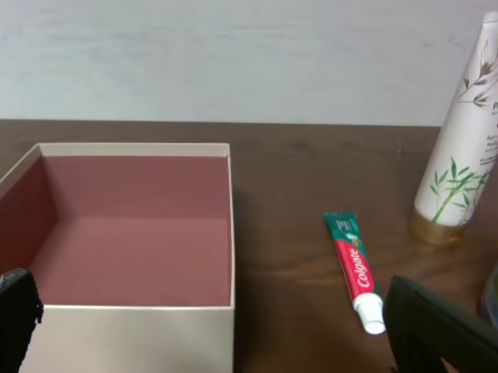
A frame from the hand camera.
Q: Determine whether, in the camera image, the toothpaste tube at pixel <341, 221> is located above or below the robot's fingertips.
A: above
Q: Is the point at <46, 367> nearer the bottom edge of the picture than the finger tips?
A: yes
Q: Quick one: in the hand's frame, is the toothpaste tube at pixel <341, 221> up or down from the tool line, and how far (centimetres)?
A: down by 13.2
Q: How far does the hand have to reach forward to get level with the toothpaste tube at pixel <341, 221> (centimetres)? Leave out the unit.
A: 24.7
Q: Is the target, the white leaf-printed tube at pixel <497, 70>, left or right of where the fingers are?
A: right
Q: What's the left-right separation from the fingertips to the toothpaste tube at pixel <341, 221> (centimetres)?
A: right by 13.8
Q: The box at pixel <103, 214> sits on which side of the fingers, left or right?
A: left
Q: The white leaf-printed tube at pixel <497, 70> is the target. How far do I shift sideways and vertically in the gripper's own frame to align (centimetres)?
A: right by 21.8, up by 2.7
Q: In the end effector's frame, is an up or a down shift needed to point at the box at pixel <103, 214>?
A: down
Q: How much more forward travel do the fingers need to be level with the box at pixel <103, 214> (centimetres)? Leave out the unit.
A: 26.7
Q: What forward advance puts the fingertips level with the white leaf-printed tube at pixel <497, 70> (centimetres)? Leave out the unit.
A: 20.6
